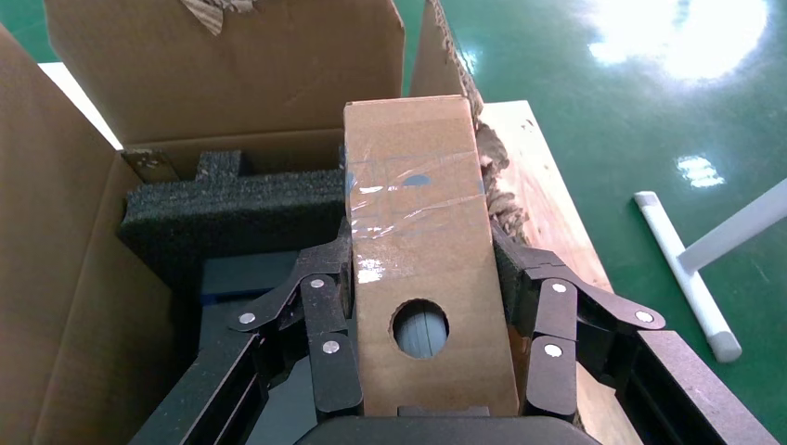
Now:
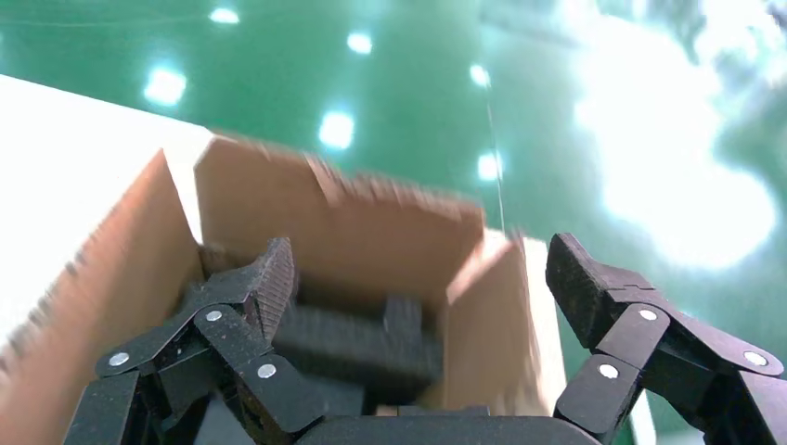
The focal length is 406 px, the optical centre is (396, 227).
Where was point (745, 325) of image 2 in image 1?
[756, 119]
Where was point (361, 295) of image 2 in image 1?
[313, 155]
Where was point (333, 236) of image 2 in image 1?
[246, 86]
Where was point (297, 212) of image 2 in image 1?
[193, 67]
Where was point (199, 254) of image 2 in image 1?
[123, 158]
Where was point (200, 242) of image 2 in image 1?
[120, 147]
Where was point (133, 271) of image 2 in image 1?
[14, 155]
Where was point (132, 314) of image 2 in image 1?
[44, 208]
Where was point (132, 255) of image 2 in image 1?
[1, 135]
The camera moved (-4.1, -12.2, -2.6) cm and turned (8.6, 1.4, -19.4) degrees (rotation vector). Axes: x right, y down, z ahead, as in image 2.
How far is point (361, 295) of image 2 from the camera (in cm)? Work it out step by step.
Match in image 1: (313, 155)
Lens distortion: small
Corrected for the turn = (313, 155) rotated by (-8.6, -1.4, 19.4) degrees = (323, 191)
Parallax in y = 191 - 295 = -104 px
Pixels from centre = 191 - 227 = -36 px
Depth = (focal length * move down - pixels from centre * move ahead) / parallax = (406 * (-12.2) - (-36) * (-2.6)) / (-104) = (-4953.2 - 93.6) / (-104) = -5046.8 / (-104) = 48.5 cm
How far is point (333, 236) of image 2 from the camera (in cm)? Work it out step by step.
Match in image 1: (246, 86)
Lens distortion: small
Corrected for the turn = (246, 86) rotated by (-8.6, -1.4, 19.4) degrees = (286, 108)
Parallax in y = 108 - 236 = -128 px
Pixels from centre = 108 - 227 = -119 px
Depth = (focal length * move down - pixels from centre * move ahead) / parallax = (406 * (-12.2) - (-119) * (-2.6)) / (-128) = (-4953.2 - 309.4) / (-128) = -5262.6 / (-128) = 41.1 cm
